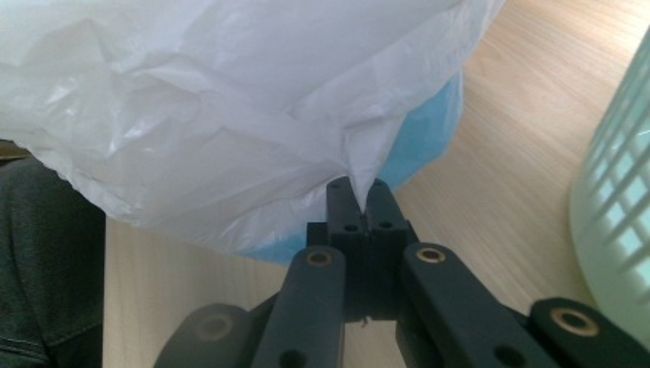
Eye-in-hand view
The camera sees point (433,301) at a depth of 6 centimetres.
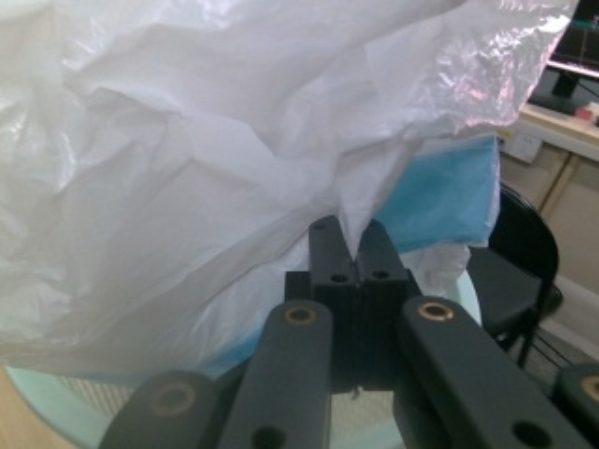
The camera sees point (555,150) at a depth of 137 centimetres.
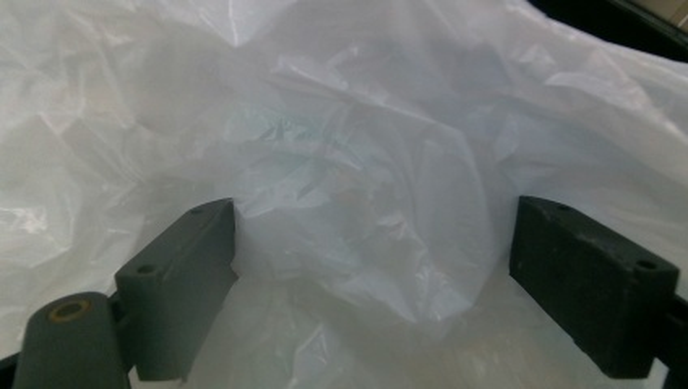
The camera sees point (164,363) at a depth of 7 centimetres.
